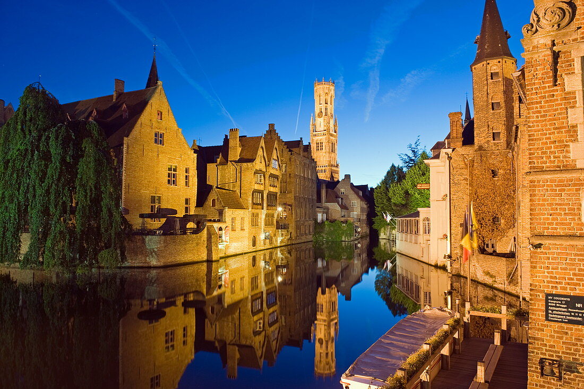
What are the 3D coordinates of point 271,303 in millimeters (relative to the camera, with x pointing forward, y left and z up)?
(19406, 1091, -5674)

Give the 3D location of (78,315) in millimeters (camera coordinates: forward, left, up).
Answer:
(15594, 8929, -5047)

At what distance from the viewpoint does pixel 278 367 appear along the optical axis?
1183 cm

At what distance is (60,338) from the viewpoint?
42.0ft

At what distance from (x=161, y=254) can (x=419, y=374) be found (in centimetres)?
2535

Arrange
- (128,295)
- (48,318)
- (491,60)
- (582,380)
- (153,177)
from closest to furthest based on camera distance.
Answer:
(582,380), (48,318), (128,295), (491,60), (153,177)

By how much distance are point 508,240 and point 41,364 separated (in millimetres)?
26824

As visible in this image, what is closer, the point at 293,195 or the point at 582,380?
the point at 582,380

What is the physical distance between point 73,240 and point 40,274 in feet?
24.2

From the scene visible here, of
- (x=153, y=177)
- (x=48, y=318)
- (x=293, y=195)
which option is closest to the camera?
(x=48, y=318)

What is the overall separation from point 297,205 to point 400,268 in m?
27.6

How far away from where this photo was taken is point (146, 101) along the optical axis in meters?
37.1

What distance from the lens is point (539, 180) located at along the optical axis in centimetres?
731

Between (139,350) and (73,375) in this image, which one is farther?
(139,350)

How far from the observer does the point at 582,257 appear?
6922 mm

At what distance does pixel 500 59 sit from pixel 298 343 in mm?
25340

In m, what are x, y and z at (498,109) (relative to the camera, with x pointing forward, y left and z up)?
(27.31, -15.13, 6.24)

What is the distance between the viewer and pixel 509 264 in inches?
827

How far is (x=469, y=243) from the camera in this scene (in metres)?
17.1

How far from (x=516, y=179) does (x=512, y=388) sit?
59.0ft

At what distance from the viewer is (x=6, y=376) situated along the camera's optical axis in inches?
388

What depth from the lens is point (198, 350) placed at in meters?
12.7

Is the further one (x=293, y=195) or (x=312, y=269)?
(x=293, y=195)
